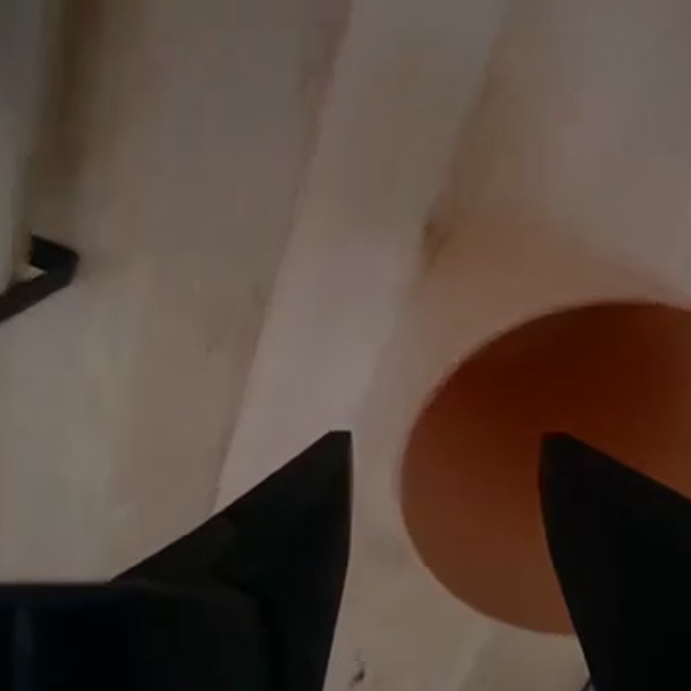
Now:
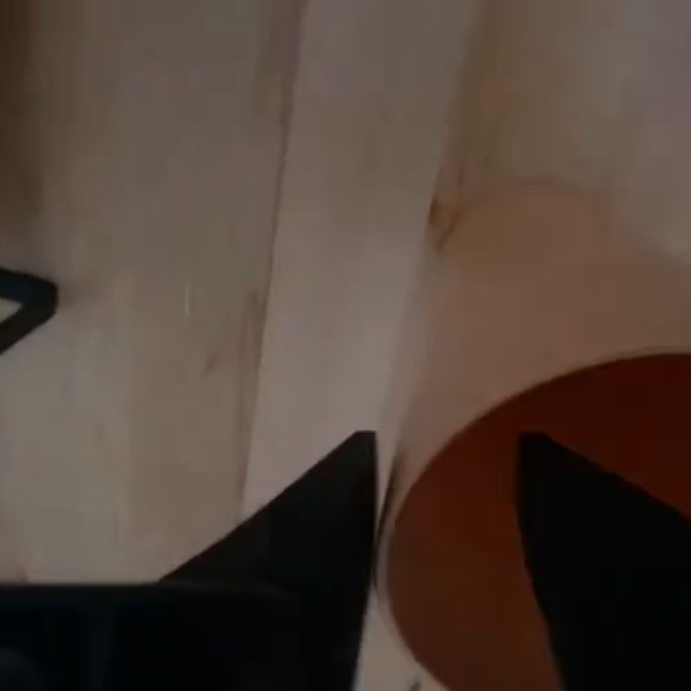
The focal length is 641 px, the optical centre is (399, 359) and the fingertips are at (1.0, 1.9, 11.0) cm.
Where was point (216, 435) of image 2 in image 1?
[205, 413]
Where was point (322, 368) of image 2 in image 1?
[313, 359]
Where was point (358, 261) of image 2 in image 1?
[358, 263]
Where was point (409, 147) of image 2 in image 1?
[416, 166]
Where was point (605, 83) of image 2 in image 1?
[581, 130]
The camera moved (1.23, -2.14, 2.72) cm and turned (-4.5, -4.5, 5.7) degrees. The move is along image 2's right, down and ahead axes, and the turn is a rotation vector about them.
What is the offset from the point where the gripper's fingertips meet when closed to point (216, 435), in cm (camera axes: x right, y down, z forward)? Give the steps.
Same point in image 1: (205, 413)
Lens distortion: small
Corrected for the turn = (205, 413) rotated by (4.5, 4.5, -5.7) degrees = (263, 378)
Shift in y = 378 − 435 = -57 px
Pixels from centre = 378 − 359 = 19 px
Depth = (focal length × move down − pixels from centre × move ahead) / shift = (641 × (-2.14) − 19 × 2.72) / (-57) = (-1371.74 − 51.68) / (-57) = -1423.42 / (-57) = 25.0 cm
Right of the camera = (x − centre x) × depth / focal length = (216 − 399) × 25.0 / 641 = -7.1 cm
Down from the camera = (y − centre y) × depth / focal length = (435 − 359) × 25.0 / 641 = 3.0 cm
Offset = (right, down, depth) − fingertips = (-7.1, 3.0, 25.0) − (1.0, 1.9, 11.0) = (-8.1, 1.1, 14.0) cm
Between the fingers? no
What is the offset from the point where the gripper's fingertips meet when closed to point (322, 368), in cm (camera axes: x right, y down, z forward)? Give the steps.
Same point in image 1: (313, 359)
Lens distortion: small
Corrected for the turn = (313, 359) rotated by (4.5, 4.5, -5.7) degrees = (362, 315)
Shift in y = 315 − 368 = -53 px
Pixels from centre = 315 − 359 = -44 px
Depth = (focal length × move down − pixels from centre × move ahead) / shift = (641 × (-2.14) − (-44) × 2.72) / (-53) = (-1371.74 − (-119.68)) / (-53) = -1252.06 / (-53) = 23.6 cm
Right of the camera = (x − centre x) × depth / focal length = (322 − 399) × 23.6 / 641 = -2.8 cm
Down from the camera = (y − centre y) × depth / focal length = (368 − 359) × 23.6 / 641 = 0.3 cm
Offset = (right, down, depth) − fingertips = (-2.8, 0.3, 23.6) − (1.0, 1.9, 11.0) = (-3.8, -1.6, 12.6) cm
Between the fingers? no
